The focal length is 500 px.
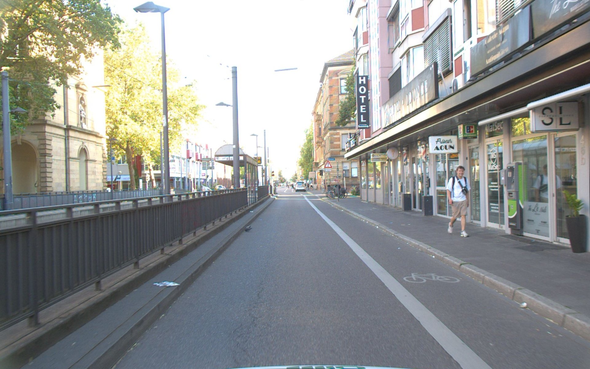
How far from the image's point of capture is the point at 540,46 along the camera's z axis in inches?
338

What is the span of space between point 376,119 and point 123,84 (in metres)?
42.4

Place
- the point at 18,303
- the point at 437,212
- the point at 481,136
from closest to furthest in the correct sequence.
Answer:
the point at 18,303 < the point at 481,136 < the point at 437,212

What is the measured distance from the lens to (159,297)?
6.10 metres

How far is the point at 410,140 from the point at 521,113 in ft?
40.4

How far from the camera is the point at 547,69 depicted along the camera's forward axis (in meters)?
8.79

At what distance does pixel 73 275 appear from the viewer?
4932 millimetres

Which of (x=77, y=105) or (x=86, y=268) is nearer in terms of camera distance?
(x=86, y=268)

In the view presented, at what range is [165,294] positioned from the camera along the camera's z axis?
626 centimetres

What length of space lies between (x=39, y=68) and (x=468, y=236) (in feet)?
98.1

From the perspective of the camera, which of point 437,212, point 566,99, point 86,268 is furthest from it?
point 437,212

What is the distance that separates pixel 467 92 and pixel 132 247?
8.92m

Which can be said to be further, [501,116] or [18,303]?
[501,116]

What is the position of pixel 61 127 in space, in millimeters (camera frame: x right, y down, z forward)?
(-19424, -4162, 40426)

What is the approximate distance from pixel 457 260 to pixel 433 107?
6933 mm

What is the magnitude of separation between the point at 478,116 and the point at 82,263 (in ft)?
39.1

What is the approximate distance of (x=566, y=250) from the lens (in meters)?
9.55

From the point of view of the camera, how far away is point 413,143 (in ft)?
73.1

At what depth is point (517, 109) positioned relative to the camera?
34.9 feet

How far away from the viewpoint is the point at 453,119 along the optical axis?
14212 millimetres

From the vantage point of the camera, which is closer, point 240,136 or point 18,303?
point 18,303

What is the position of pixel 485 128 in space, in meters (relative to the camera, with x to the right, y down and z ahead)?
(5.20, -1.43, 13.88)

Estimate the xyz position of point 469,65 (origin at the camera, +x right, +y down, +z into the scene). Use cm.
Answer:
(417, -272, 1218)
